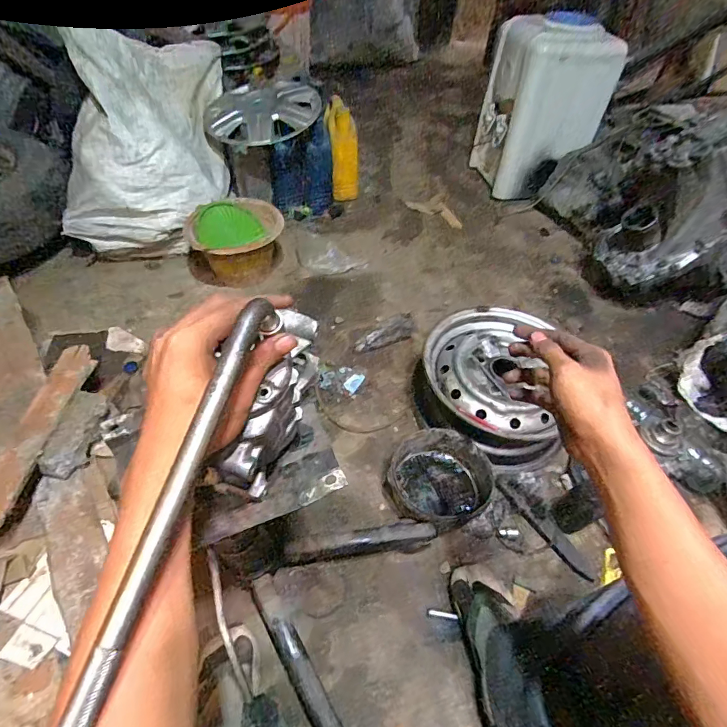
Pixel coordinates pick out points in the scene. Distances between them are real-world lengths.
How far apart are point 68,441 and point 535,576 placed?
0.92 m

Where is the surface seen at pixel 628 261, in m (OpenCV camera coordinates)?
(0.733, -0.282, 1.225)

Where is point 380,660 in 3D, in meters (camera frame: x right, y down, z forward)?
(0.028, 0.489, 0.715)

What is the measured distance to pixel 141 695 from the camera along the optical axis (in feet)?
0.80

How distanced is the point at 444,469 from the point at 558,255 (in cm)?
81.5

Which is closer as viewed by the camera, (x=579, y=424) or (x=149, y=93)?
(x=579, y=424)

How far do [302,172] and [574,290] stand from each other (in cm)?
93.3

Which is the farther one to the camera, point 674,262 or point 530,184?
point 530,184

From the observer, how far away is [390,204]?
5.090 ft

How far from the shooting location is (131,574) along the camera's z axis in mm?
233

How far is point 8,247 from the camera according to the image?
1293mm

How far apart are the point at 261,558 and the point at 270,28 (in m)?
1.71

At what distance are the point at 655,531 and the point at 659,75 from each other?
1625 millimetres

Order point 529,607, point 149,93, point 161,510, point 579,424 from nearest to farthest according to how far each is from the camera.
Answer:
point 161,510 → point 579,424 → point 529,607 → point 149,93

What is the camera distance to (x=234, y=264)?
48.31 inches

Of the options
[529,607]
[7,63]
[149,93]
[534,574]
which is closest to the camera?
[529,607]

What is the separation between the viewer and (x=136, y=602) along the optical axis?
8.99 inches

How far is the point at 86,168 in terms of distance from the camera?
1.13 m

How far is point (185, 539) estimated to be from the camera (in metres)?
0.29

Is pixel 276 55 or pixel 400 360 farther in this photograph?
pixel 276 55

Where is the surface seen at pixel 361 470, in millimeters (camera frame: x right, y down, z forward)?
(-5, 238, 973)

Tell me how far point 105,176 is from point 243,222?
0.35 m

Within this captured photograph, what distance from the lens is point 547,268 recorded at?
1300 millimetres
